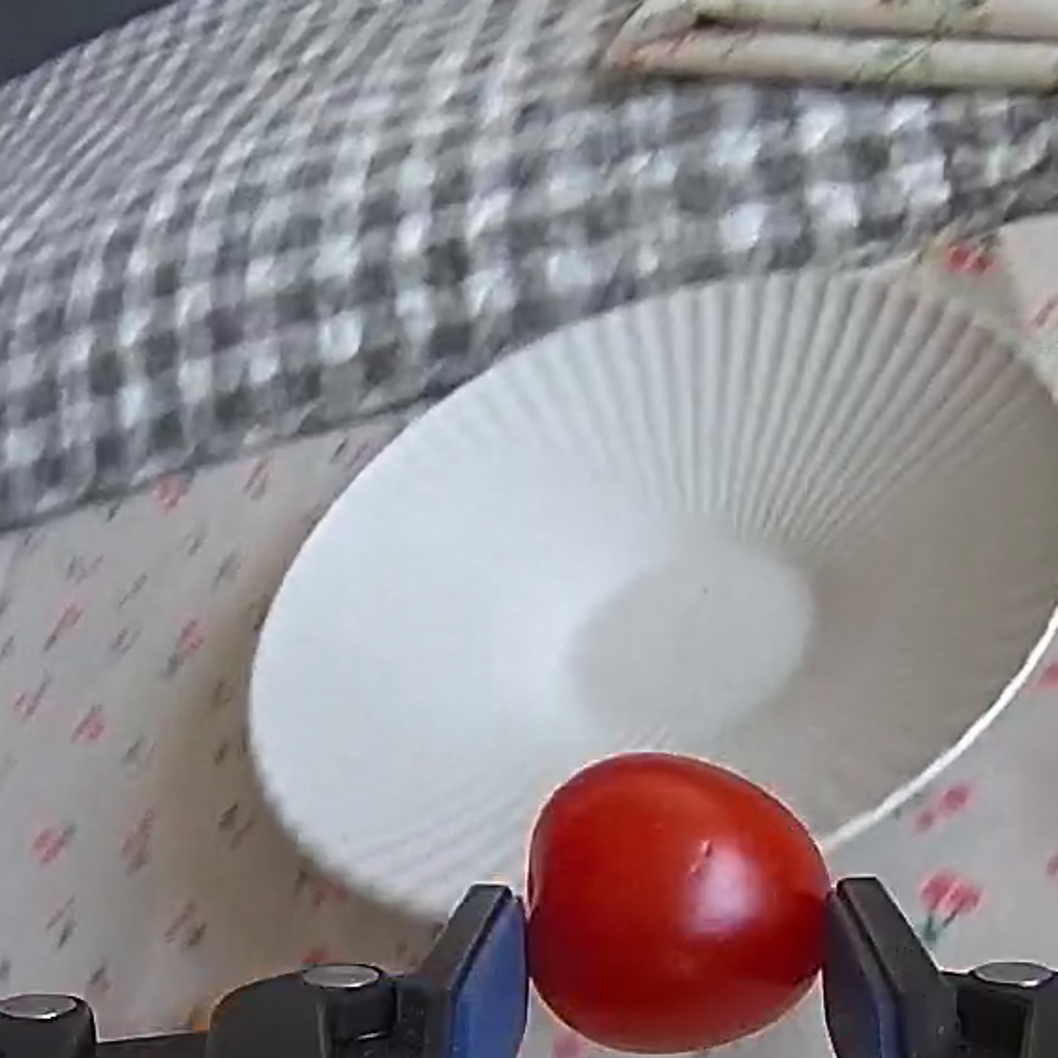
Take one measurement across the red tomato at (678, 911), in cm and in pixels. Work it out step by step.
Actual size ≈ 3.0 cm
Edges: (678, 756), (678, 1051)
Apparent size = 1051 - 756 = 295 px
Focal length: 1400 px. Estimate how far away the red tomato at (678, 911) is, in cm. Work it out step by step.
Depth = focal length × actual size / apparent size = 1400 × 3.0 / 295 = 14.2 cm
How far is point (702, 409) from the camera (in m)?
0.403
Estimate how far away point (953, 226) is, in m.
0.432
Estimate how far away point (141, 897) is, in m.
0.375
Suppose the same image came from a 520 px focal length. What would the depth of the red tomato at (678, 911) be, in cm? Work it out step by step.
Depth = focal length × actual size / apparent size = 520 × 3.0 / 295 = 5.3 cm
